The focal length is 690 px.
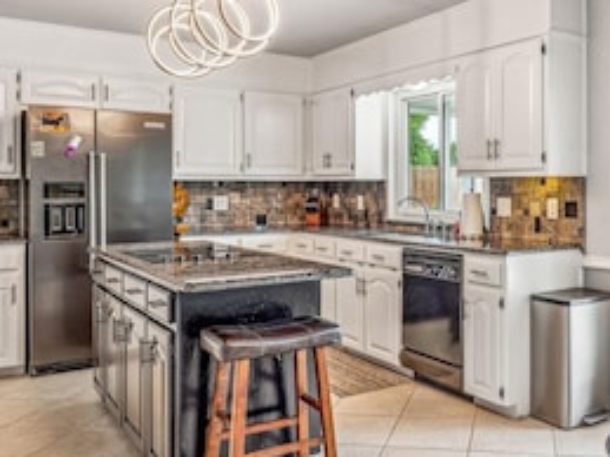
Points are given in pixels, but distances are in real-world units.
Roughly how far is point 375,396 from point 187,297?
1713 millimetres

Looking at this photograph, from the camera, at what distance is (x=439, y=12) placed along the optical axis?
4.47 meters

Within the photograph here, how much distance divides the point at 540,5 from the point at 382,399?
2415 millimetres

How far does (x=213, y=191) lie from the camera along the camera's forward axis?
6106 mm

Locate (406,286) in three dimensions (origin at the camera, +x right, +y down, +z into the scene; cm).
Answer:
(67, 37, 442)

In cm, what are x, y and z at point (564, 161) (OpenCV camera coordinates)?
(144, -37, 364)

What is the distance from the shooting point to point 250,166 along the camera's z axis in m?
5.94

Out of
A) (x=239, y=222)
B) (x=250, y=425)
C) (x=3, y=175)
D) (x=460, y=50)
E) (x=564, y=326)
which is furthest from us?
(x=239, y=222)

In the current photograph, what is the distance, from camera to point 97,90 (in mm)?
5344

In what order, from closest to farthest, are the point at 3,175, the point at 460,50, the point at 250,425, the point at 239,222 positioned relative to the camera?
the point at 250,425 → the point at 460,50 → the point at 3,175 → the point at 239,222

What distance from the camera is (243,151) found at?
589 cm

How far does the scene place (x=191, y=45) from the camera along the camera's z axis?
5.62 metres

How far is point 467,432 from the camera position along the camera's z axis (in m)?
3.45

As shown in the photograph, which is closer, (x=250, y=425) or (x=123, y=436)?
(x=250, y=425)

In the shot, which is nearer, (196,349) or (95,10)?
(196,349)

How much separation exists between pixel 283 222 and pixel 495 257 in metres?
3.06

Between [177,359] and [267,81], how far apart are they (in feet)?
11.9

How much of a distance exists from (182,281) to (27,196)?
264 cm

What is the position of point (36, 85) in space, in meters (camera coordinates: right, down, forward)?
(-1.79, -1.00, 5.18)

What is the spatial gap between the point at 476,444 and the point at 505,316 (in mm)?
682

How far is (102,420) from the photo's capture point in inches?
155

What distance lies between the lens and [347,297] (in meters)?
5.05

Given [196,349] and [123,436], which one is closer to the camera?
[196,349]
